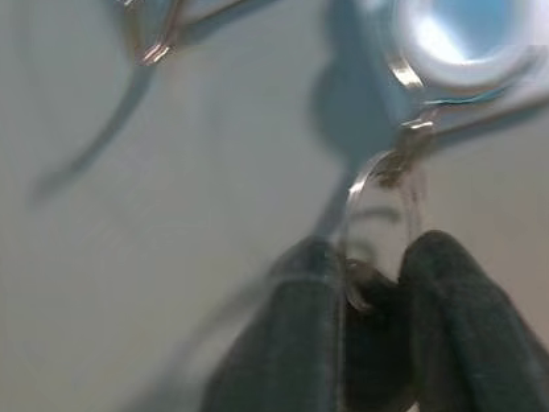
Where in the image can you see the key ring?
[382,202]

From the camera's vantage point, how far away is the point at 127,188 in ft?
0.439

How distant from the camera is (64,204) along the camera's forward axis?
0.464 feet

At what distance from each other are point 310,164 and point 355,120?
0.044 feet

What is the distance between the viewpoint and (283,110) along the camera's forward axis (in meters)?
0.114

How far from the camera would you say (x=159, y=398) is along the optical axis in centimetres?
14.0

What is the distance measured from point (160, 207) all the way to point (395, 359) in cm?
6.6

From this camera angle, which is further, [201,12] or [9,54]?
[9,54]

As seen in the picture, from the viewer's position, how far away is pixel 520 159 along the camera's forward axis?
0.097 meters

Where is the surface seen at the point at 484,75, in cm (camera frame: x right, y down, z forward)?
(4.0, -2.5, 9.8)

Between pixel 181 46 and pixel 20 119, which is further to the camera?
pixel 20 119

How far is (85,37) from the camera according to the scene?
0.423 ft

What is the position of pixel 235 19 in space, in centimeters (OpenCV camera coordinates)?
(-0.8, -3.9, 11.4)

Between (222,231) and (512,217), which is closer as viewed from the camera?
(512,217)

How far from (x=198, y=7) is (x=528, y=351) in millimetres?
93

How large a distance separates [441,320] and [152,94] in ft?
0.283

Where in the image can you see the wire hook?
[430, 118]

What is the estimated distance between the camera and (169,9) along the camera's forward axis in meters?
0.119

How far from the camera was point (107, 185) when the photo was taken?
136 mm
